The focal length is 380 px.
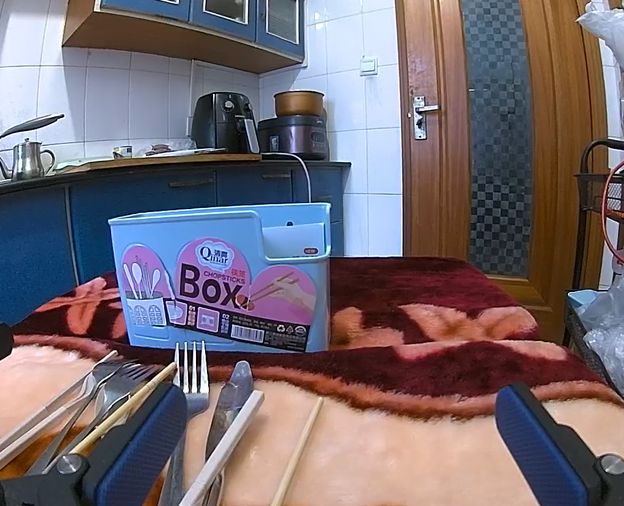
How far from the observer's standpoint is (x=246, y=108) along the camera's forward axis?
1.390m

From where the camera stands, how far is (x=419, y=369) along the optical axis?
247 mm

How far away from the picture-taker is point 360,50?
1553 mm

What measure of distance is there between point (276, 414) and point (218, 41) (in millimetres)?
1511

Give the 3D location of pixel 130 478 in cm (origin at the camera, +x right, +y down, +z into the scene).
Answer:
(-4.3, 5.1, 6.7)

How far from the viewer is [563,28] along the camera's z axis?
1.033m

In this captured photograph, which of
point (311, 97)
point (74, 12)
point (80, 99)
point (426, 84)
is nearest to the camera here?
point (74, 12)

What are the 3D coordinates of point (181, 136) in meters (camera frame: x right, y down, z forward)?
(-0.577, -0.513, 1.520)

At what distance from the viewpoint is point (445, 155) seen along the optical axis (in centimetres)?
137.8

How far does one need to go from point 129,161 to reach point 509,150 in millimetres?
1292

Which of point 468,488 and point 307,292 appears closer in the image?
point 468,488

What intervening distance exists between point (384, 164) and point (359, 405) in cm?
151.4

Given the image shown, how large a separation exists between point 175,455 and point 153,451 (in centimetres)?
10.4

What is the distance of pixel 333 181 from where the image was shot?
5.416 ft

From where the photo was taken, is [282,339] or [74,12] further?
[74,12]

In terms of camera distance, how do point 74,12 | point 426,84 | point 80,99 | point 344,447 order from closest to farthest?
point 344,447 → point 74,12 → point 80,99 → point 426,84

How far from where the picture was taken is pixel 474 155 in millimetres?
1335

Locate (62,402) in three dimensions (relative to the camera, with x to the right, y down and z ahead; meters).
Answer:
(-0.180, 0.101, 0.207)

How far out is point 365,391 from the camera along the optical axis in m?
0.225

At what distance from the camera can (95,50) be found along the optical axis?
1107mm

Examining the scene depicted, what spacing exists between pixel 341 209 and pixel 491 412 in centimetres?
157.3

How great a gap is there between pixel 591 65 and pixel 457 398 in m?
1.524

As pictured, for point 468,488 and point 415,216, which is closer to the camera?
point 468,488
